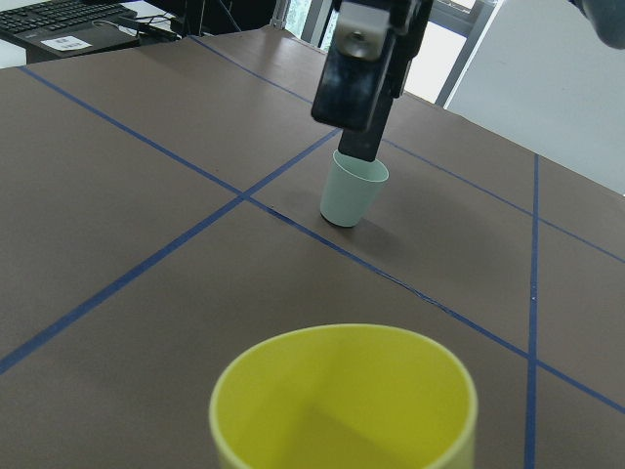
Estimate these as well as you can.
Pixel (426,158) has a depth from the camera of 89.0 cm.
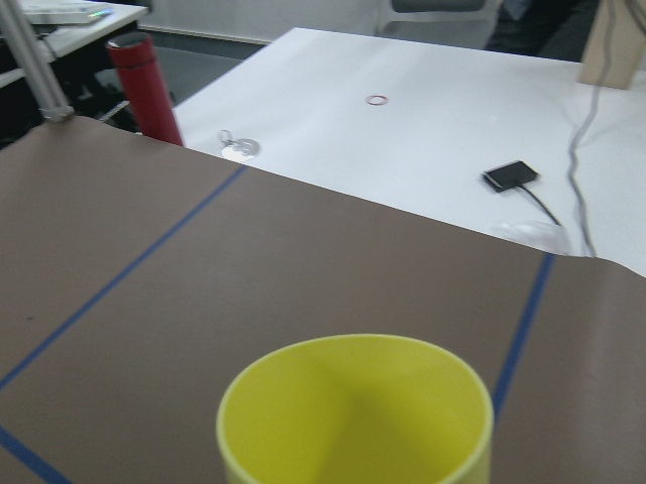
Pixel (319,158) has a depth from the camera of 71.8 cm.
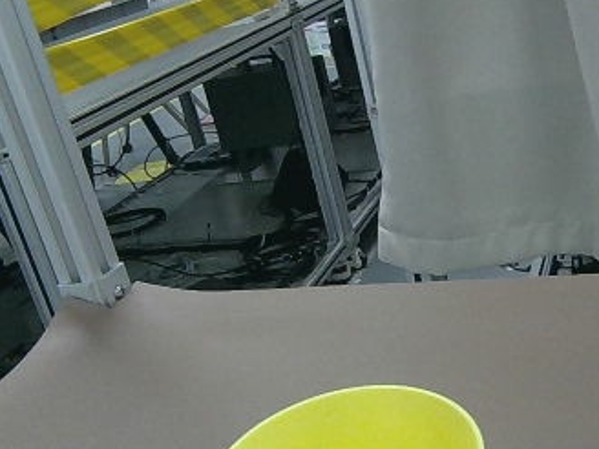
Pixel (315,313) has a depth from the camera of 51.5 cm.
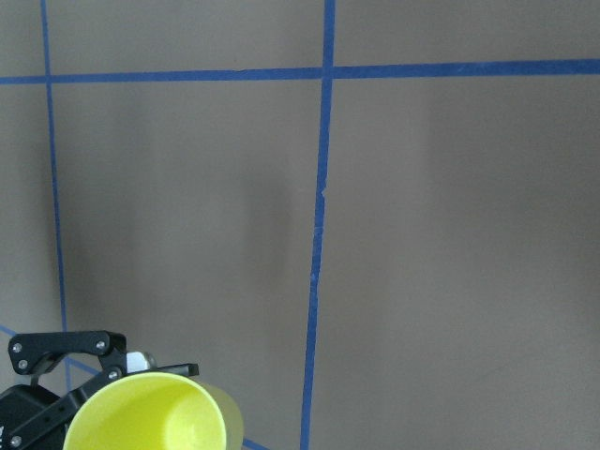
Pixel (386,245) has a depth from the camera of 36.6 cm.
